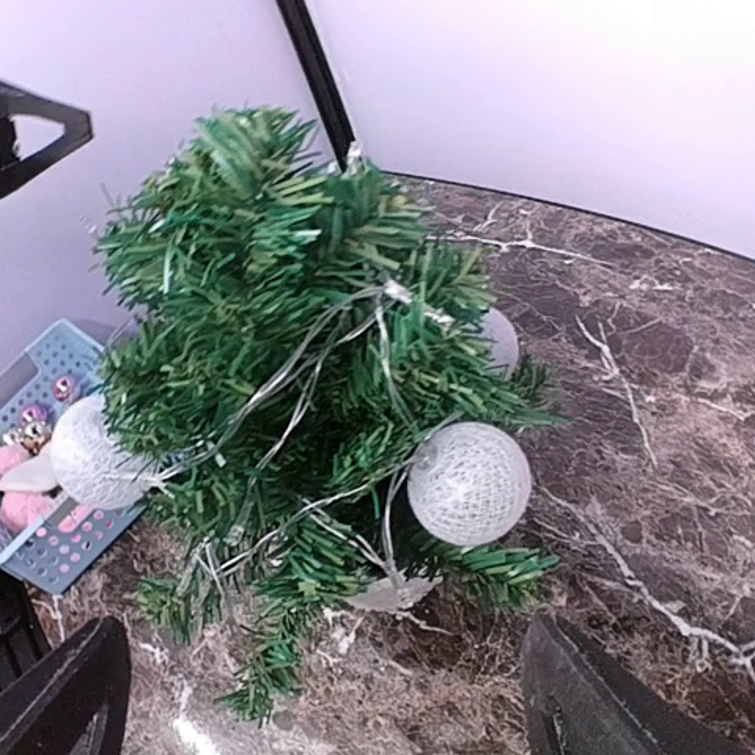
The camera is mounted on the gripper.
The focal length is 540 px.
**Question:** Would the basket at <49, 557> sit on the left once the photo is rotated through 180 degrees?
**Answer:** no

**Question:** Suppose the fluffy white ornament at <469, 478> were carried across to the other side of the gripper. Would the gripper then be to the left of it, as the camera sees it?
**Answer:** no

